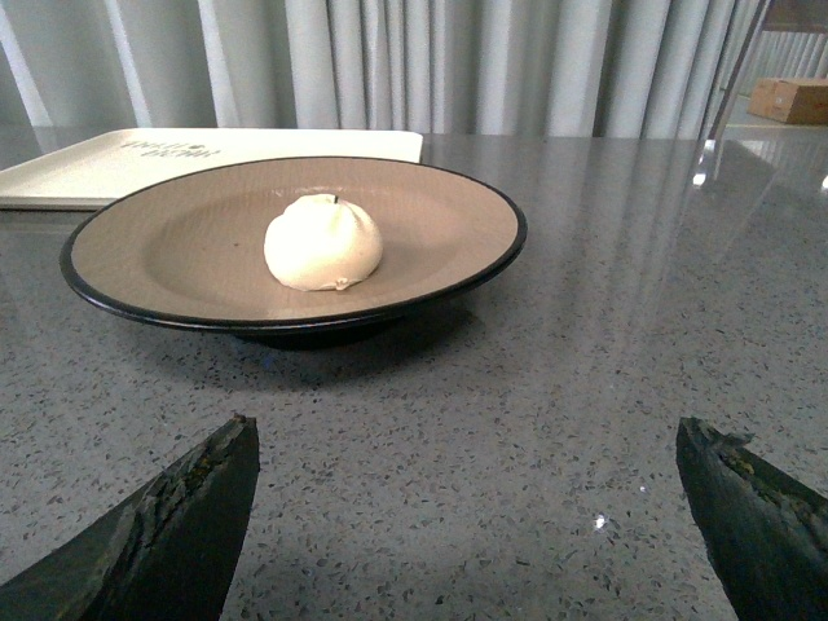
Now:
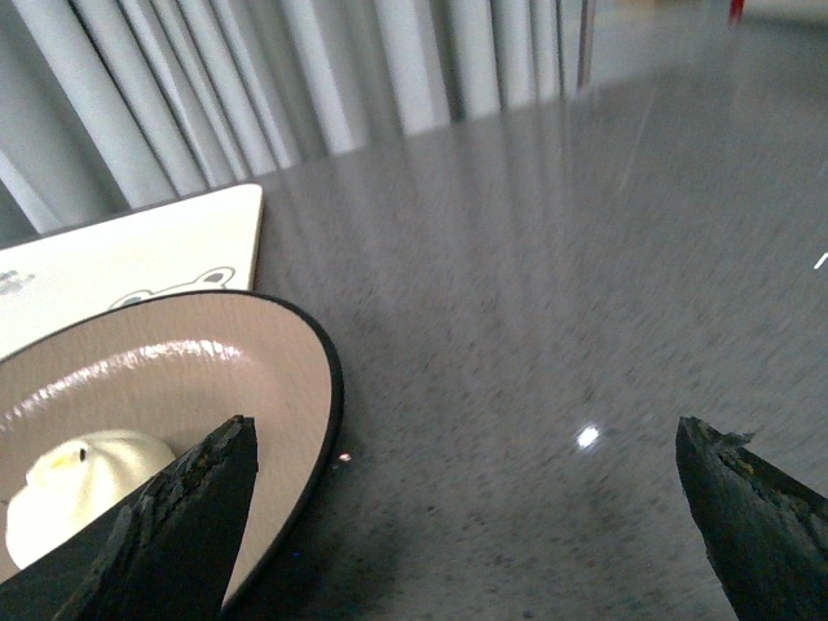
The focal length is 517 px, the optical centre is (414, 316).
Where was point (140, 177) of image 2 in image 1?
[317, 105]
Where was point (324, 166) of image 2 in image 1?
[470, 139]
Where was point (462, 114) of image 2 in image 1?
[602, 133]
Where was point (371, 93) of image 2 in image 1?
[530, 92]
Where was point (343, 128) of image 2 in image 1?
[498, 114]
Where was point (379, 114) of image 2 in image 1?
[530, 112]
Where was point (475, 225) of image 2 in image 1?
[605, 206]
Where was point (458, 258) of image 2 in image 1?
[588, 221]
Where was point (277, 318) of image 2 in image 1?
[459, 189]
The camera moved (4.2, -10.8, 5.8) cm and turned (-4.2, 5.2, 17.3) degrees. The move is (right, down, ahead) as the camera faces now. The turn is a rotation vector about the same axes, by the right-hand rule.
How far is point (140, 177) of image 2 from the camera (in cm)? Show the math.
Same point in image 1: (317, 105)
Lens distortion: small
With the camera's turn undone = (317, 105) rotated by (4.2, -5.2, -17.3) degrees = (196, 102)
Shift in y = 102 - 177 = -75 px
Pixels from centre = 102 - 316 = -214 px
Depth = (focal length * move down - pixels from centre * move ahead) / shift = (517 * (-10.8) - (-214) * 5.8) / (-75) = (-5583.6 - (-1241.2)) / (-75) = -4342.4 / (-75) = 57.9 cm
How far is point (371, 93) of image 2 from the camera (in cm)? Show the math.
Same point in image 1: (530, 92)
Lens distortion: small
With the camera's turn undone = (530, 92) rotated by (4.2, -5.2, -17.3) degrees = (407, 30)
Shift in y = 30 - 93 = -63 px
Pixels from centre = 30 - 316 = -286 px
Depth = (focal length * move down - pixels from centre * move ahead) / shift = (517 * (-10.8) - (-286) * 5.8) / (-63) = (-5583.6 - (-1658.8)) / (-63) = -3924.8 / (-63) = 62.3 cm
